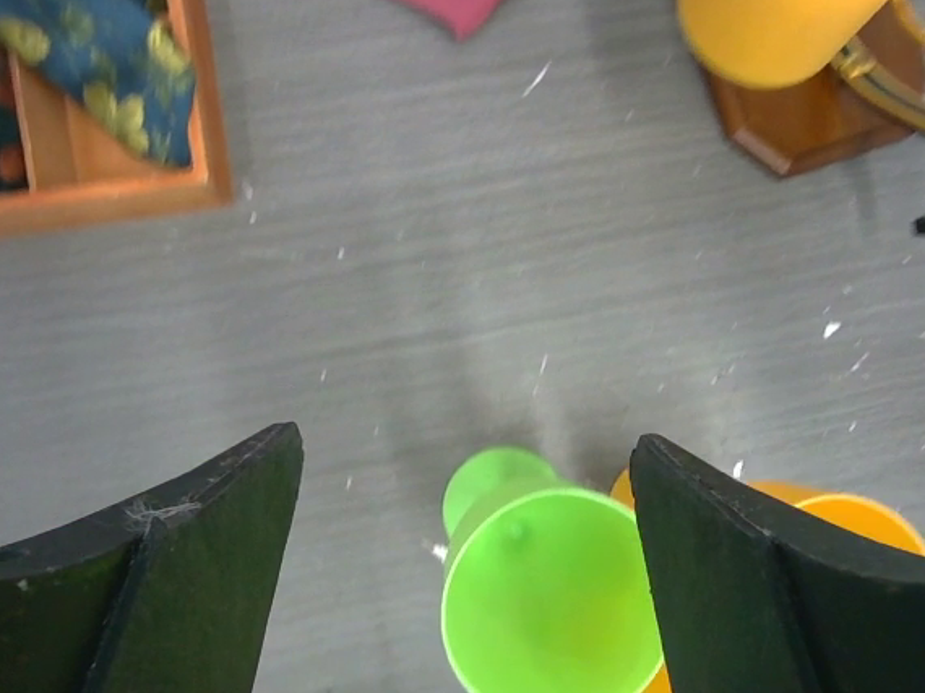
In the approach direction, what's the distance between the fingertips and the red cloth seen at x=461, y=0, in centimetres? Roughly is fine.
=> 32 cm.
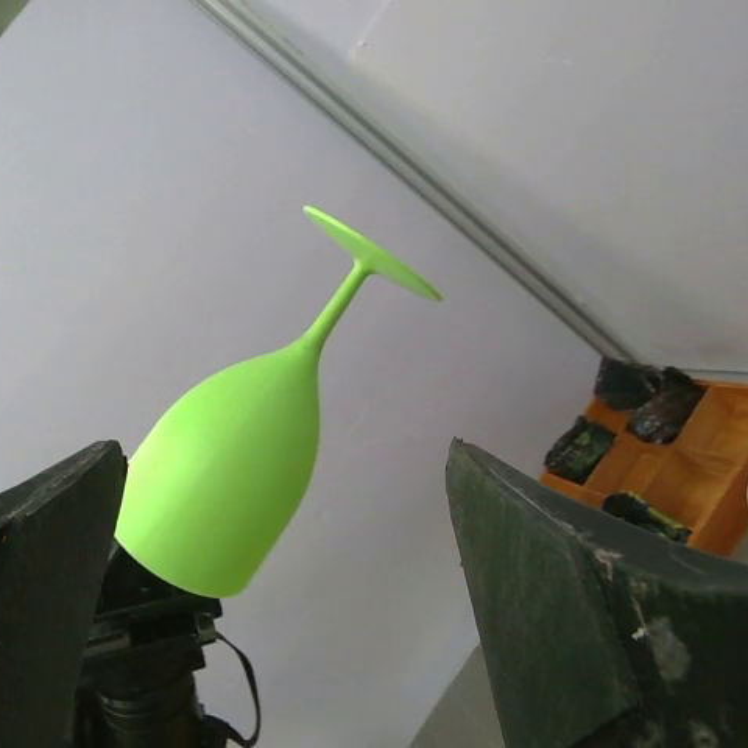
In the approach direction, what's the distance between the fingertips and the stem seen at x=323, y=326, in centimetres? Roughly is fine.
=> 12 cm.
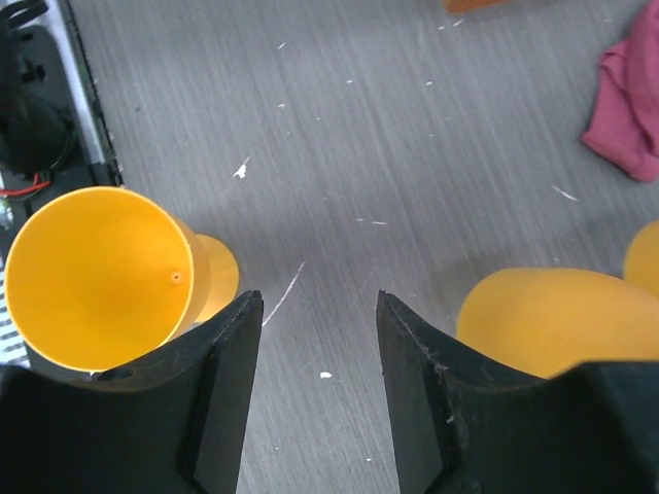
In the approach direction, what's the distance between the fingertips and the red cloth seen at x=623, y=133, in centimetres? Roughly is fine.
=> 23 cm.
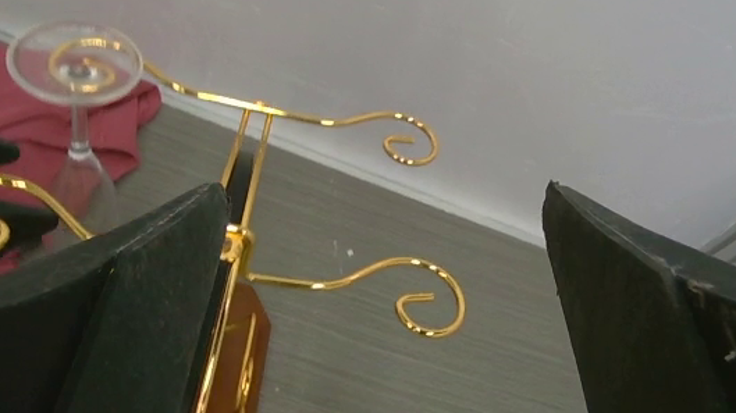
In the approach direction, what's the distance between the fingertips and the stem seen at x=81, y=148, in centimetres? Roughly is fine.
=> 14 cm.
